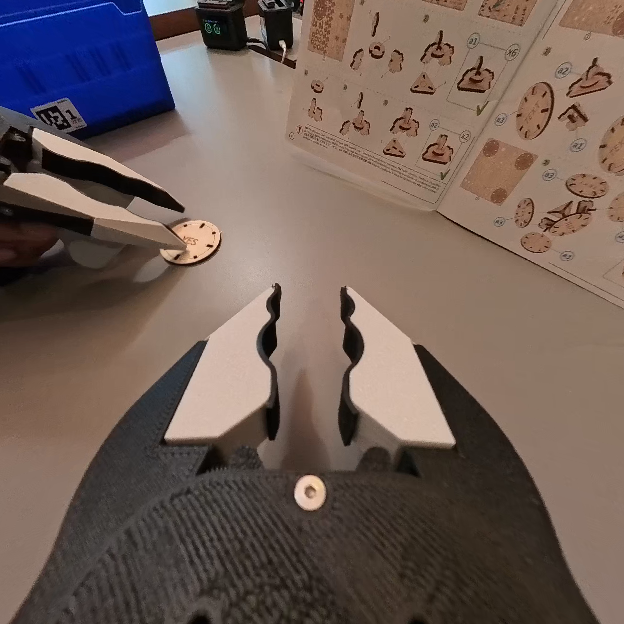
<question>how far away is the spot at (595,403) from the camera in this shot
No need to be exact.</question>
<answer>It's 16 cm away.</answer>
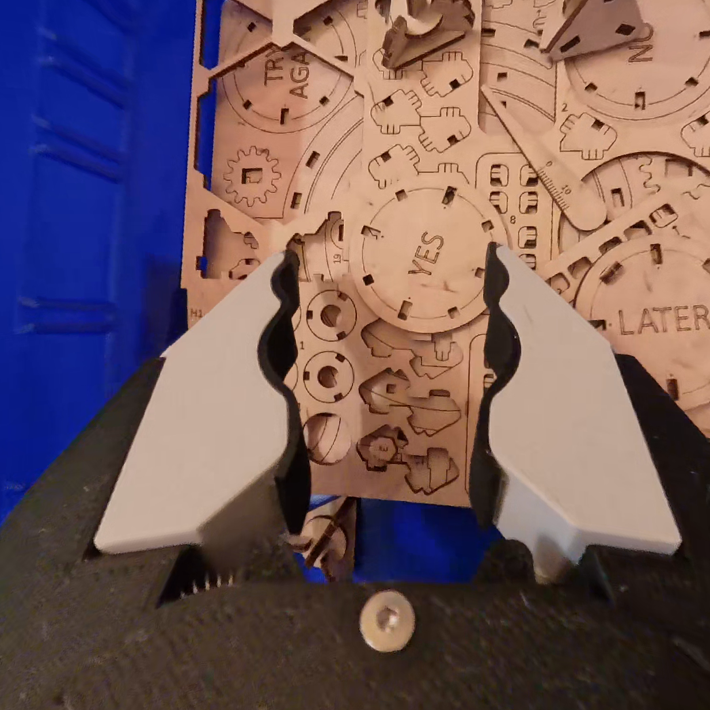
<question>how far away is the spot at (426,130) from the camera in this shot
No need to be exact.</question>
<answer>It's 15 cm away.</answer>
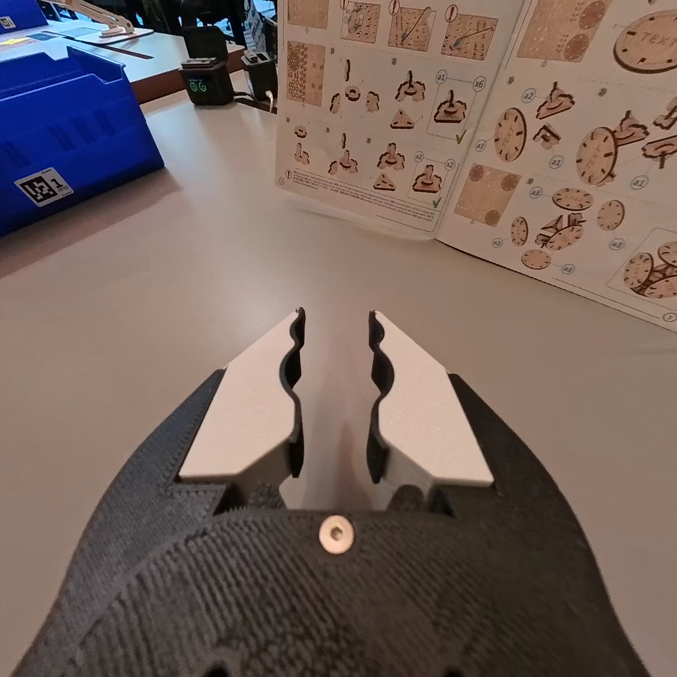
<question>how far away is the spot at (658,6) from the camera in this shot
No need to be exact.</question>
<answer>It's 15 cm away.</answer>
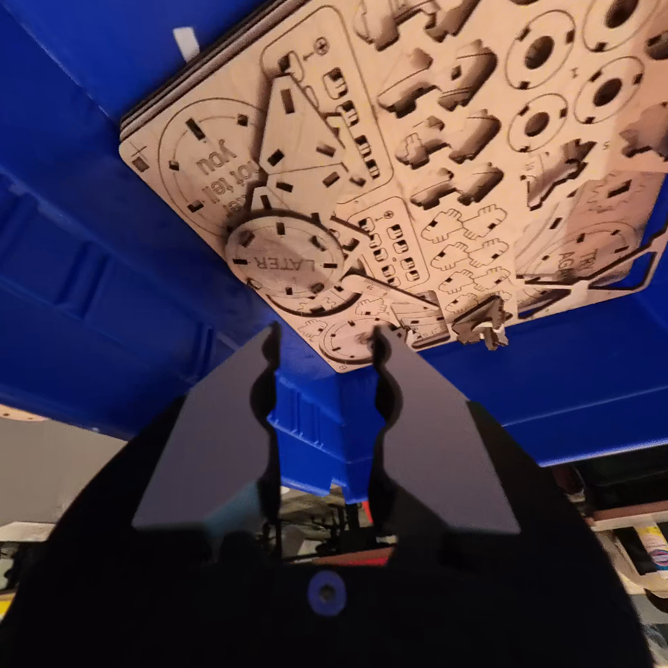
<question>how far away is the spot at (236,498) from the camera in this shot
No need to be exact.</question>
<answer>It's 6 cm away.</answer>
